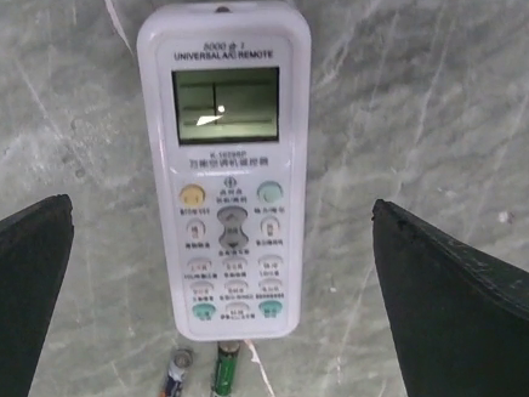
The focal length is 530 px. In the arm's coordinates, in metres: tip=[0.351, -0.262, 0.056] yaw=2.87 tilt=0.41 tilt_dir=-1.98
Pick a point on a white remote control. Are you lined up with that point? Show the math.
White remote control: pixel (222, 50)
Going straight down, the gripper lands at: (218, 174)
Gap right in the image ~ 0.001 m
Gap up in the image ~ 0.041 m
Image right, in the arm's axes = (cos(yaw), sin(yaw)) = (cos(2.87), sin(2.87)) = (-0.963, 0.268)
Image up, in the arm's axes = (-sin(yaw), cos(yaw)) = (-0.268, -0.963)
Move = gap right * image right + gap up * image up = 0.001 * (-0.963, 0.268) + 0.041 * (-0.268, -0.963) = (-0.012, -0.039) m
New position = tip + move = (0.351, -0.262) + (-0.012, -0.039) = (0.339, -0.301) m
Distance to move = sqrt((-0.012)**2 + (-0.039)**2) = 0.041 m
Lined up (within 0.02 m)? 0.041 >= 0.02, so no
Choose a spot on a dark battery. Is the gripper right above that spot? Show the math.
Dark battery: pixel (222, 378)
Going straight down, the gripper lands at: (218, 174)
Gap right in the image ~ 0.001 m
Gap up in the image ~ -0.120 m
Image right, in the arm's axes = (cos(yaw), sin(yaw)) = (cos(2.87), sin(2.87)) = (-0.963, 0.268)
Image up, in the arm's axes = (-sin(yaw), cos(yaw)) = (-0.268, -0.963)
Move = gap right * image right + gap up * image up = 0.001 * (-0.963, 0.268) + (-0.120) * (-0.268, -0.963) = (0.031, 0.116) m
New position = tip + move = (0.351, -0.262) + (0.031, 0.116) = (0.382, -0.146) m
Distance to move = sqrt(0.031**2 + 0.116**2) = 0.120 m
Lined up (within 0.02 m)? 0.120 >= 0.02, so no
